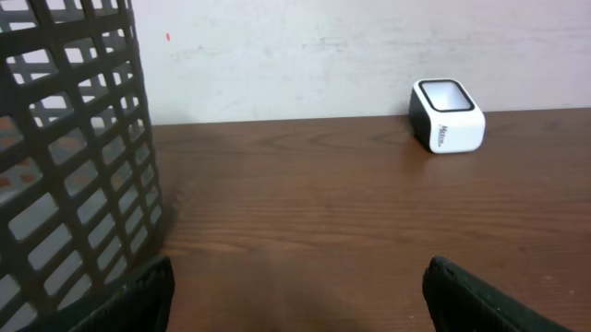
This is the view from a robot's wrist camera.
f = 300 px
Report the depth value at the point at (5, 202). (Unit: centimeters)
The camera is separated from the point at (5, 202) by 14.4 cm.
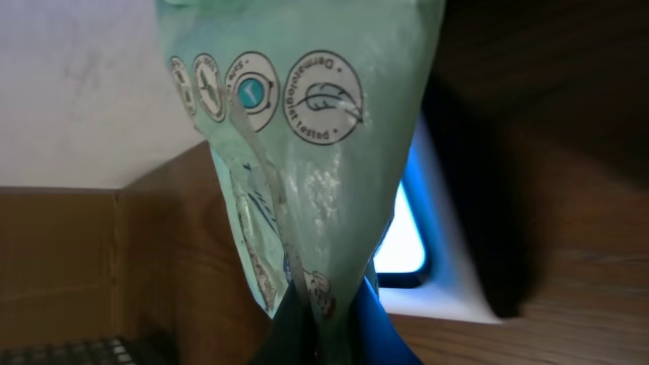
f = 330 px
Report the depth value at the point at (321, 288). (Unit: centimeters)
The camera is separated from the point at (321, 288) by 7.4 cm.
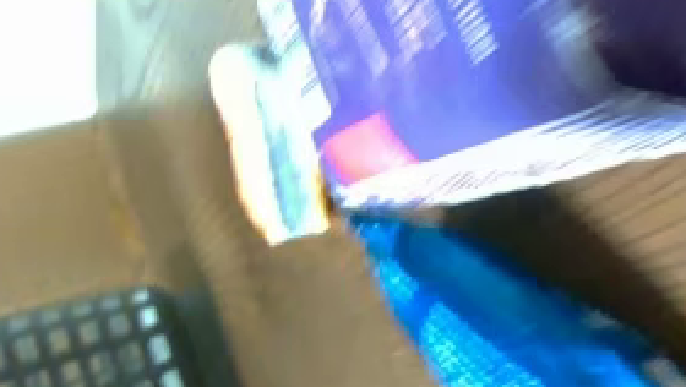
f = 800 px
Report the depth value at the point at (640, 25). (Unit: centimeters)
The camera is separated from the point at (640, 25) by 9.5 cm.
